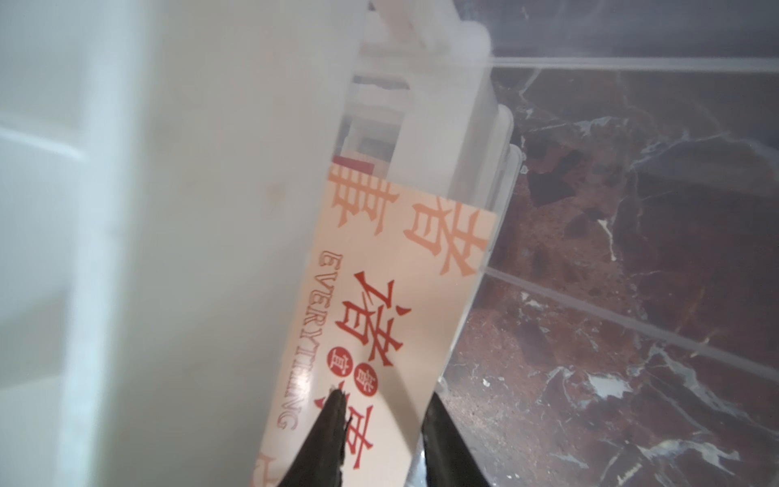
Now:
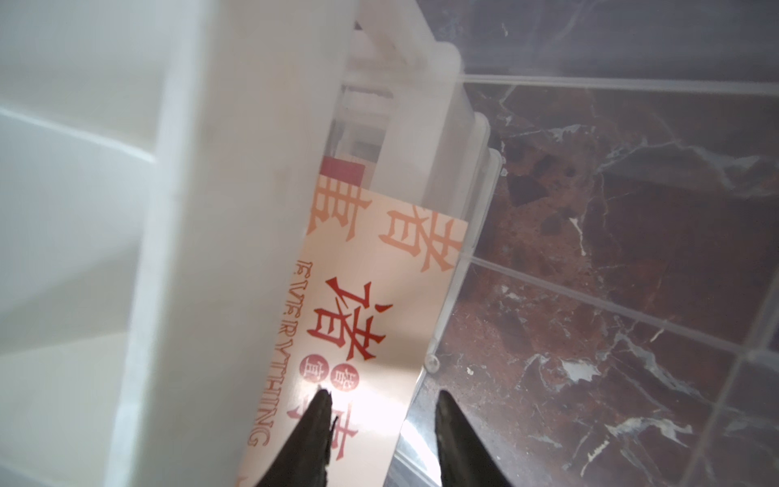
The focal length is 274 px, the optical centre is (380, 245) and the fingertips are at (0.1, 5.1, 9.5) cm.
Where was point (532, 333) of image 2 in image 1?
[555, 344]
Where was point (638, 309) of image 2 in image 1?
[672, 325]
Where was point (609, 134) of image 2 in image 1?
[644, 126]
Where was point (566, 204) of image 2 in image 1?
[594, 204]
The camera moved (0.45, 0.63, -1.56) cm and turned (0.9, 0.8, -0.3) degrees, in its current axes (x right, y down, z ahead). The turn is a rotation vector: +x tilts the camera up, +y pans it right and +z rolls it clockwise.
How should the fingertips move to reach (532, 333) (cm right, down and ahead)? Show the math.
Same point in image 1: (555, 344)
Lens distortion: small
Corrected for the turn = (555, 344) rotated by (-0.9, -0.8, 0.3) degrees = (550, 349)
Shift in x = 550 − 532 = 18 px
Pixels from centre = 550 − 380 = 170 px
Depth = (focal length × move right − pixels from centre × move ahead) / shift = (274 × 0.45 − 170 × (-1.56)) / 18 = (123.3 − (-265.2)) / 18 = 388.5 / 18 = 21.6 cm
Right of the camera ≈ 12.0 cm
Down from the camera ≈ 6.5 cm
From the fingertips = (right, down, depth) − fingertips = (12.0, 6.5, 21.6) − (0.1, 5.1, 9.5) = (11.9, 1.4, 12.1) cm
Would the fingertips close on that exact spot? no
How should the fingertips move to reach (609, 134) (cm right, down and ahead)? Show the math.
Same point in image 1: (644, 126)
Lens distortion: small
Corrected for the turn = (644, 126) rotated by (-0.9, -0.8, 0.3) degrees = (636, 134)
Shift in x = 636 − 609 = 27 px
Pixels from centre = 636 − 380 = 256 px
Depth = (focal length × move right − pixels from centre × move ahead) / shift = (274 × 0.45 − 256 × (-1.56)) / 27 = (123.3 − (-399.36)) / 27 = 522.66 / 27 = 19.4 cm
Right of the camera ≈ 16.3 cm
Down from the camera ≈ -7.3 cm
From the fingertips = (right, down, depth) − fingertips = (16.3, -7.3, 19.4) − (0.1, 5.1, 9.5) = (16.2, -12.4, 9.9) cm
Would the fingertips close on that exact spot? no
